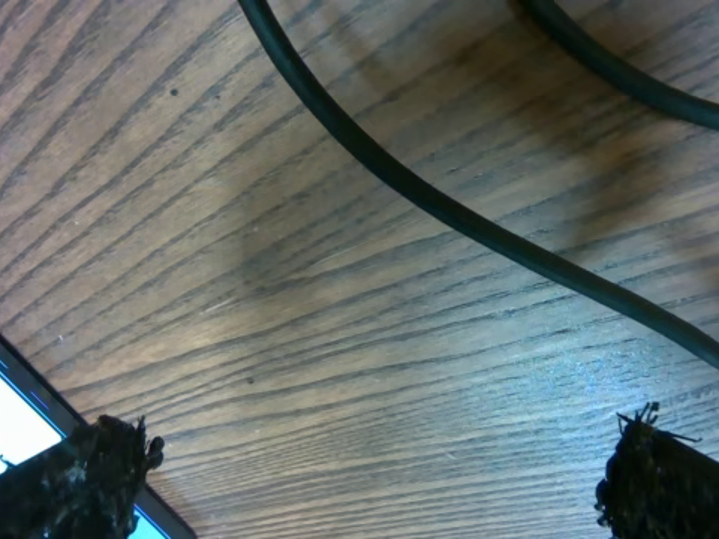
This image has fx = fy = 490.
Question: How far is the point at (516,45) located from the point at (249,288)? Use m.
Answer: About 0.095 m.

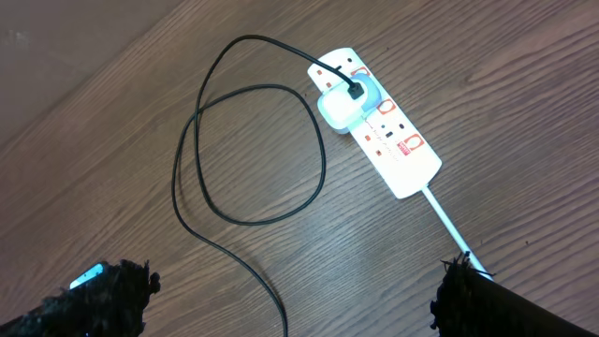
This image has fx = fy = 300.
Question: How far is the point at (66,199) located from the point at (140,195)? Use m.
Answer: About 0.155 m.

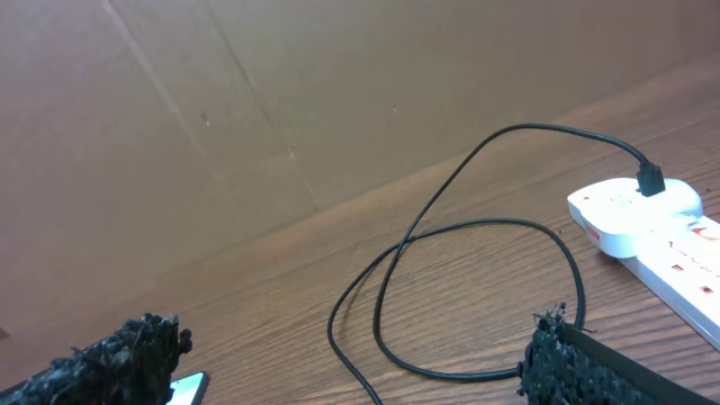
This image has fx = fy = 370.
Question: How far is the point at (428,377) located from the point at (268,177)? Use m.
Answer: About 0.453 m.

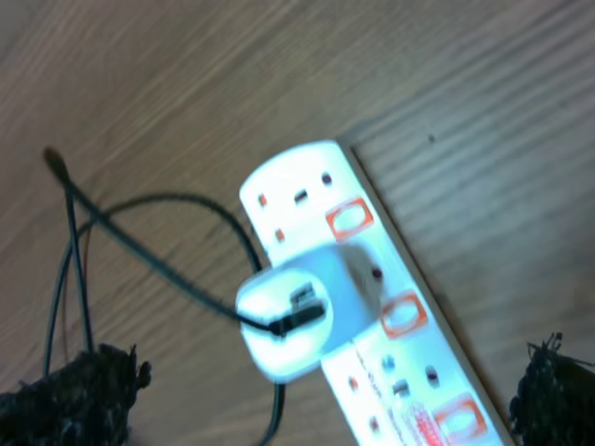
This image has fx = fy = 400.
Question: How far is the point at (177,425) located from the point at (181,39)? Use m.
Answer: About 0.279 m.

